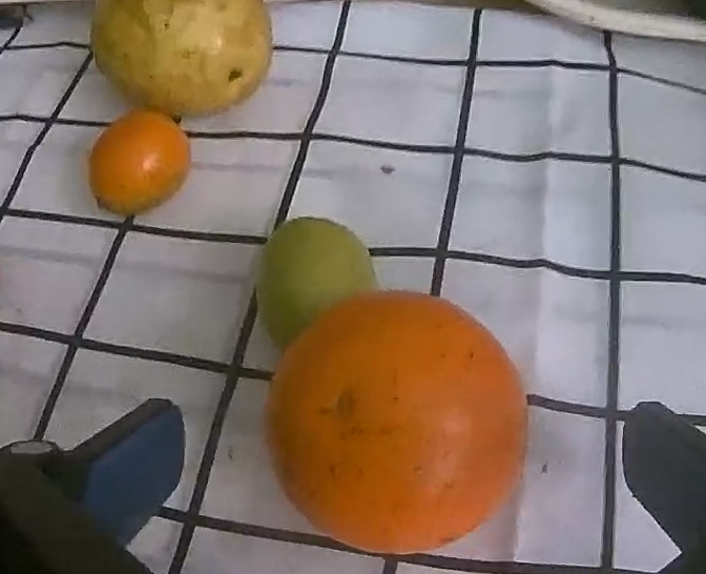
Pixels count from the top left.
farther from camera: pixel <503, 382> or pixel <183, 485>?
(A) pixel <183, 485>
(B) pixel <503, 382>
A
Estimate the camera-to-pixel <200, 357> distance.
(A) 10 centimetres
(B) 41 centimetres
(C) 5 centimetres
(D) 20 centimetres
D
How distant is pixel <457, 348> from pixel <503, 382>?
1 centimetre
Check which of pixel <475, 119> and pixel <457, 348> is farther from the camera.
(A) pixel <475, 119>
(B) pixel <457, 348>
A
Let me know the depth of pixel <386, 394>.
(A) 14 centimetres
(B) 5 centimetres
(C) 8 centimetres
A
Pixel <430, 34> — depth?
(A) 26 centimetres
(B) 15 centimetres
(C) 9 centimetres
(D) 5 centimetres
A
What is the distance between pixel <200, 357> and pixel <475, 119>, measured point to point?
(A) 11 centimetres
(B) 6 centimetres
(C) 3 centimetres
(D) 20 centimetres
A
